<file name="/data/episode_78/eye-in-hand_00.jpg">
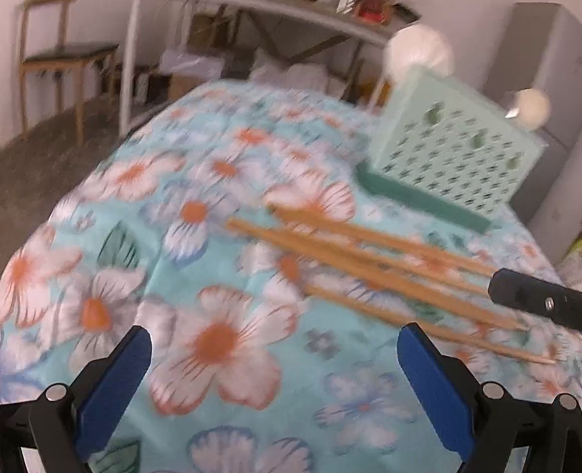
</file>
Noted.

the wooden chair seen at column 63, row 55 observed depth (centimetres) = 83.9
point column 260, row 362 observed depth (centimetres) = 12.9
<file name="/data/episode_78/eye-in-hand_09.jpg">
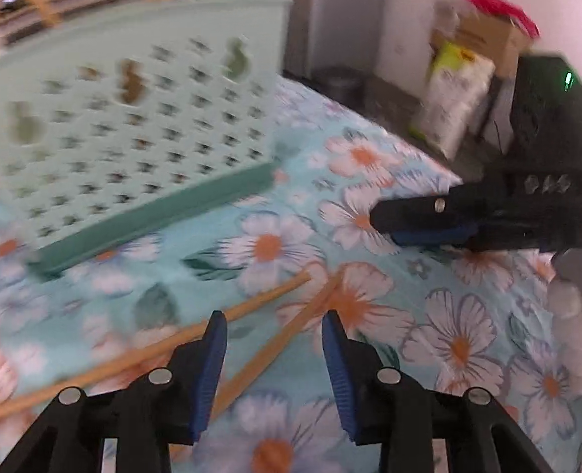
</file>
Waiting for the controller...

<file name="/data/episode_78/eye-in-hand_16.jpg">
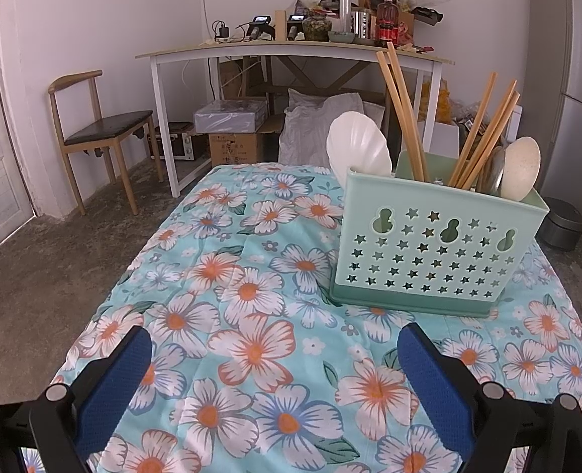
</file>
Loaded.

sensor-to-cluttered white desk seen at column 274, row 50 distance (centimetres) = 94.4
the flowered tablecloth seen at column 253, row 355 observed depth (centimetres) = 23.9
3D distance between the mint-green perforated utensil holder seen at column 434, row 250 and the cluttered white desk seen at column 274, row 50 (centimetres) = 98.1
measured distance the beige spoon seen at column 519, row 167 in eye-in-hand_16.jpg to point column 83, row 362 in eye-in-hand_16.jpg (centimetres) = 41.0
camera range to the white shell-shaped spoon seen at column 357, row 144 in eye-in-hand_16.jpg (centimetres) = 22.2
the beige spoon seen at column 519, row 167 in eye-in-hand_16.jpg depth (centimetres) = 19.3
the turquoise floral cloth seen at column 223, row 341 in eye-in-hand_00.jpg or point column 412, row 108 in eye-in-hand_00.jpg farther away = point column 412, row 108 in eye-in-hand_00.jpg
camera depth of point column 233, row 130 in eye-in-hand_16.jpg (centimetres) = 132.6
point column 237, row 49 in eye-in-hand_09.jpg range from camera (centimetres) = 14.4
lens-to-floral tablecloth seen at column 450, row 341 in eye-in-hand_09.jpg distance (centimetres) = 14.6
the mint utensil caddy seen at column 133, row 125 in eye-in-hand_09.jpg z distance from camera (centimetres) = 14.1
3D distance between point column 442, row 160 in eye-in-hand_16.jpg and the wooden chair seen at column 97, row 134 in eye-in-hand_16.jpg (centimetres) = 137.6
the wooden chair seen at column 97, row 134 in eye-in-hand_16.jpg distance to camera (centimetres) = 112.4
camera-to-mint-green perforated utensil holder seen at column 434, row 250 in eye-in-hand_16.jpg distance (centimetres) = 24.5
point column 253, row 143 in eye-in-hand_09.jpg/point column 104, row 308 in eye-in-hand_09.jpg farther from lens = point column 253, row 143 in eye-in-hand_09.jpg
